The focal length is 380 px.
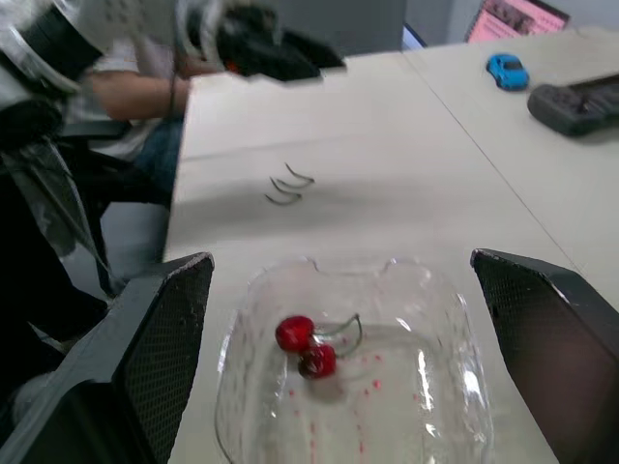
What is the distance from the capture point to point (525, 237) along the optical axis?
378 millimetres

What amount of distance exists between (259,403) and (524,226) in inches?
12.17

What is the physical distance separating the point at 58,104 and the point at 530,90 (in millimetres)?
625

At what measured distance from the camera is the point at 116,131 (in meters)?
0.802

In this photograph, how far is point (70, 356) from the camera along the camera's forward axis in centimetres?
5.8

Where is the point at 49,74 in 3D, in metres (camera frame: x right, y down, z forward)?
(-0.207, -0.127, 0.301)

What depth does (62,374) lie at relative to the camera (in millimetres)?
55

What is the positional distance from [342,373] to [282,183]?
0.800ft

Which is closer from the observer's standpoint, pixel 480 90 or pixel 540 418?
pixel 540 418

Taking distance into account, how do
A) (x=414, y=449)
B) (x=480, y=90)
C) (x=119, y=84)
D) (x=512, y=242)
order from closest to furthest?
(x=414, y=449), (x=512, y=242), (x=480, y=90), (x=119, y=84)

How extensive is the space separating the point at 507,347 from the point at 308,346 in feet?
0.734

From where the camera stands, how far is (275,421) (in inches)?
10.82

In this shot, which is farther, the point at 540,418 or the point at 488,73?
the point at 488,73

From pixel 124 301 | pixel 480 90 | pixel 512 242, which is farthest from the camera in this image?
pixel 480 90

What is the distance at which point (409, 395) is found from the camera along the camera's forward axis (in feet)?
0.920

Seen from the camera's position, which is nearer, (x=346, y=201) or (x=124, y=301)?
(x=124, y=301)

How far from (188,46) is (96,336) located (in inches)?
12.48

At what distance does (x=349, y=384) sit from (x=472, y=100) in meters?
0.478

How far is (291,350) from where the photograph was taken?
296 millimetres

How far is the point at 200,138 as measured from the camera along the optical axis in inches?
21.16

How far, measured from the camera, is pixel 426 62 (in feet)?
2.224

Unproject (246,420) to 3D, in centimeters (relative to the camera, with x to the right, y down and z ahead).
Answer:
(-4.6, 13.5, 27.3)

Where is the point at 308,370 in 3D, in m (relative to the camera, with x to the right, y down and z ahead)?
(-0.001, 0.102, 0.283)
